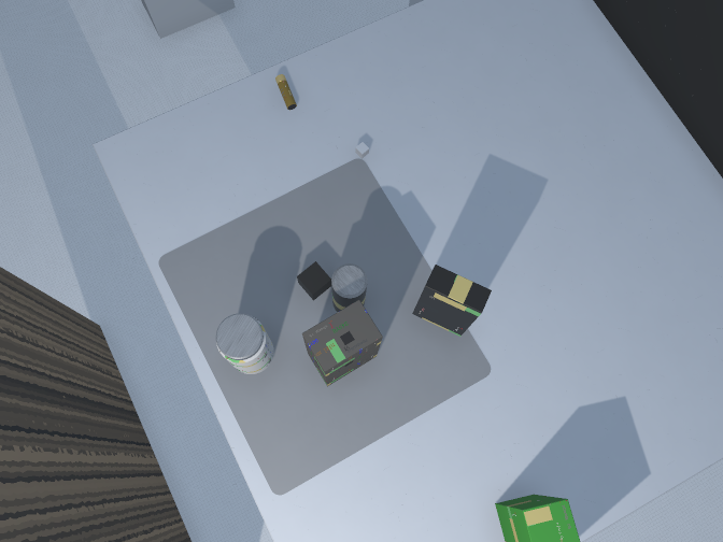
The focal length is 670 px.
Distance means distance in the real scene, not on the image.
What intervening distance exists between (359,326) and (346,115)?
45.9 centimetres

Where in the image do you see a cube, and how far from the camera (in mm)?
(314,281), 1078 mm

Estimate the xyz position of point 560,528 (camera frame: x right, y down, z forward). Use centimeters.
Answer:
(25.6, 33.2, 86.7)

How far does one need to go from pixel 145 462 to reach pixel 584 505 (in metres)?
1.194

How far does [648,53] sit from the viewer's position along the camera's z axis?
122.2 centimetres

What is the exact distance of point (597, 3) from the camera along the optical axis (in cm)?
128.7

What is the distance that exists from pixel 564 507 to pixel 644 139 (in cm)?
68.8

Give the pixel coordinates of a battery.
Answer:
[285,91]

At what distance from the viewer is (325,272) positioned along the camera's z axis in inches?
42.60

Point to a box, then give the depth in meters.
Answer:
(342, 342), 0.915 meters

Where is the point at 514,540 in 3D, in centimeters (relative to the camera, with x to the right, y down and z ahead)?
(21.7, 38.1, 94.9)

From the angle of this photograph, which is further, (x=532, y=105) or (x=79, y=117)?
(x=79, y=117)

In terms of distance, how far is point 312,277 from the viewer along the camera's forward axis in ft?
3.540

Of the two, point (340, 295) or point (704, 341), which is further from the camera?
point (704, 341)

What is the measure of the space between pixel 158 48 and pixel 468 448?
1831 mm

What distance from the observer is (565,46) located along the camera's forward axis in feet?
4.144

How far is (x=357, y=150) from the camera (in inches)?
46.14

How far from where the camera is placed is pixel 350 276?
0.984 metres

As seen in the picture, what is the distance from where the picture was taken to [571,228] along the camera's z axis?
1160mm
